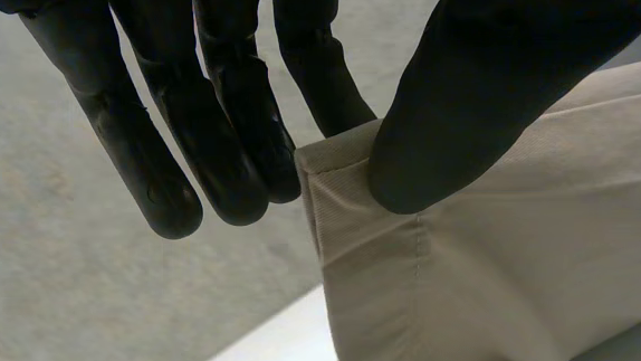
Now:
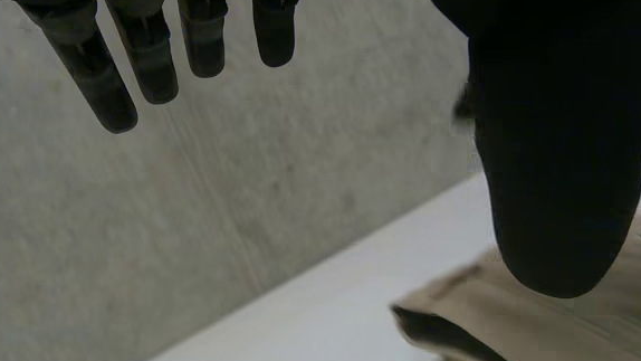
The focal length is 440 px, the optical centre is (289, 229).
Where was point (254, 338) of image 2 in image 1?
[292, 339]
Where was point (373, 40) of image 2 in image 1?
[371, 79]
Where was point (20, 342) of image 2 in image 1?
[110, 353]
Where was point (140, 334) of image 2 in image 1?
[199, 340]
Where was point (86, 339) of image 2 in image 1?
[159, 347]
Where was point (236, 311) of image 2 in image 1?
[273, 316]
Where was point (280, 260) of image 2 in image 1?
[306, 272]
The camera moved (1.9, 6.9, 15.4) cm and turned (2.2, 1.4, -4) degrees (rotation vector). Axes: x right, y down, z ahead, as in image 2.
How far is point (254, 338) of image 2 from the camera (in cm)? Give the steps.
Same point in image 1: (292, 339)
Lens distortion: small
Corrected for the turn = (292, 339) rotated by (-2.2, -1.4, 4) degrees = (273, 357)
Disparity in x = 273 − 254 = 19 px
Pixels from centre = 273 − 289 = -16 px
Depth = (focal length × move right − pixels from centre × move ahead) / disparity = (440 × 1.9 − (-16) × 15.4) / 19 = (836 − (-246.4)) / 19 = 1082.4 / 19 = 57.0 cm
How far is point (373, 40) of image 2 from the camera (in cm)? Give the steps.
Same point in image 1: (371, 79)
Lens distortion: small
Corrected for the turn = (371, 79) rotated by (-2.2, -1.4, 4) degrees = (369, 104)
Disparity in y = 104 − 40 = 64 px
Pixels from centre = 104 − 229 = -125 px
Depth = (focal length × move down − pixels from centre × move ahead) / disparity = (440 × 6.9 − (-125) × 15.4) / 64 = (3036 − (-1925)) / 64 = 4961 / 64 = 77.5 cm
